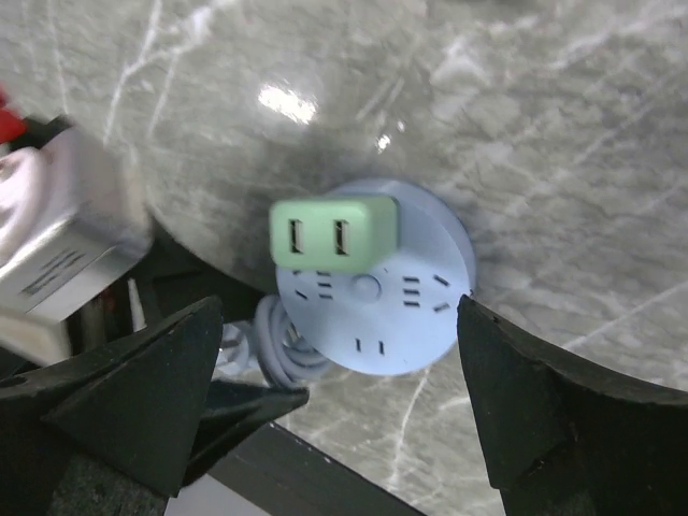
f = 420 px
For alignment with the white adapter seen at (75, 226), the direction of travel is left.
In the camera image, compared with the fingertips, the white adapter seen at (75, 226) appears higher.
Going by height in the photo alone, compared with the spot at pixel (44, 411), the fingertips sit higher.
